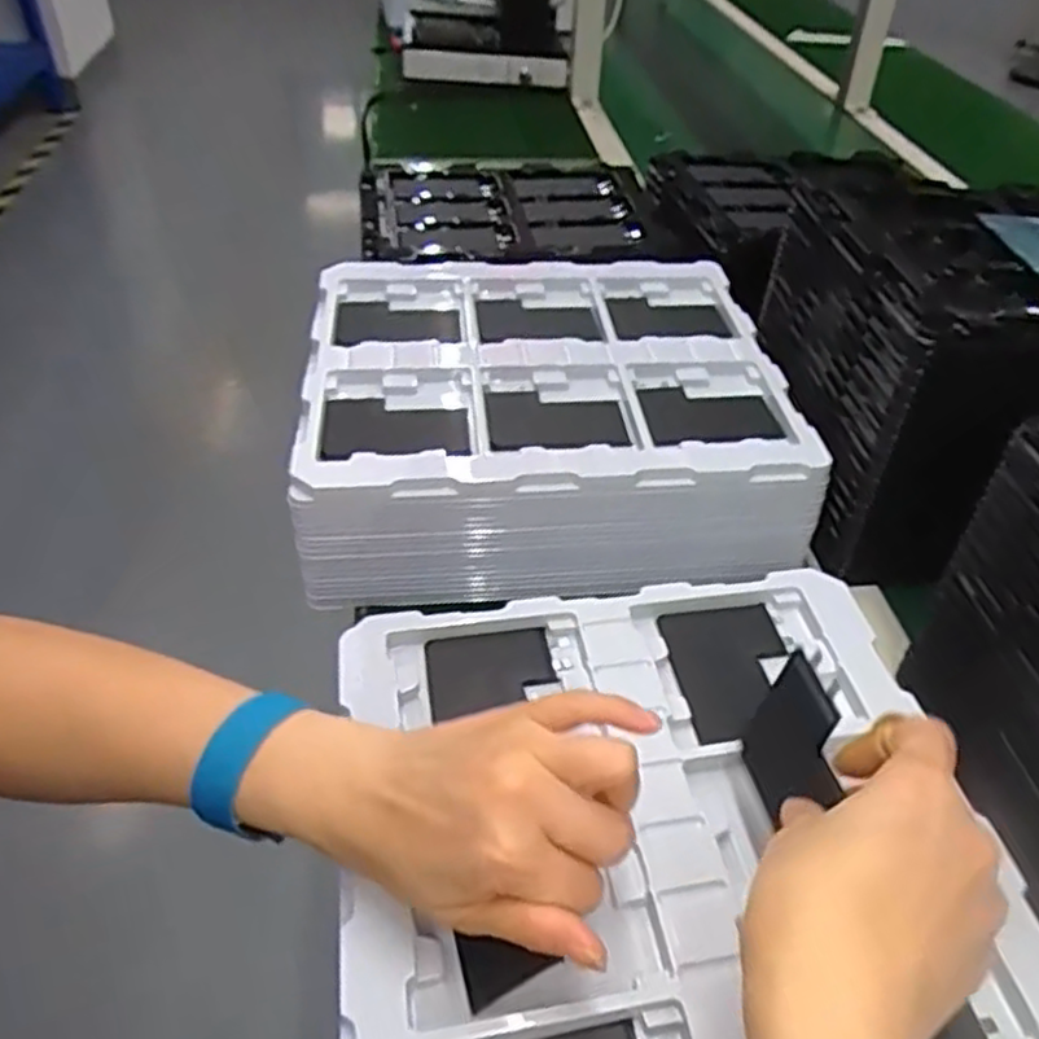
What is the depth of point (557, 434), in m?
0.596
